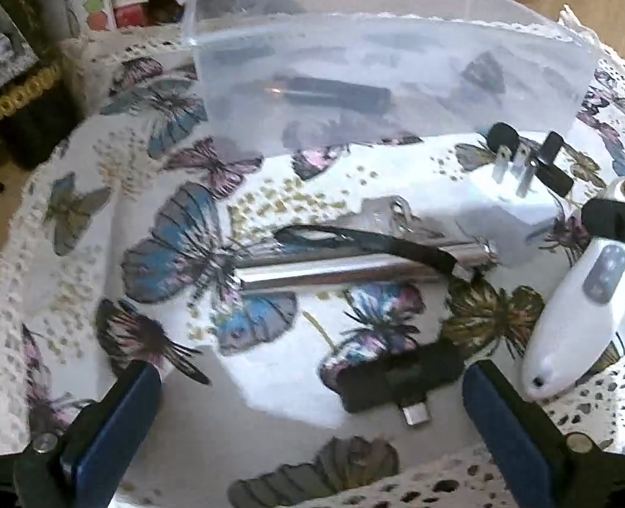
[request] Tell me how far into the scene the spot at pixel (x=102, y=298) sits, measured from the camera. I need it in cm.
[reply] 13 centimetres
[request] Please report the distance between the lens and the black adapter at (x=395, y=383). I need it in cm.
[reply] 11 centimetres
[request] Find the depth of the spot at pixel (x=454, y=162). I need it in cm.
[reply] 19 centimetres
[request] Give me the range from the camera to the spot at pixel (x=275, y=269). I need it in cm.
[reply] 14 centimetres
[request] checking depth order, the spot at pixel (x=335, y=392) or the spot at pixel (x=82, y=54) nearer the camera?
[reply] The spot at pixel (x=335, y=392)
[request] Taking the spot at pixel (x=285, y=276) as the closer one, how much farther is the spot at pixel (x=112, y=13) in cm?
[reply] 8 centimetres
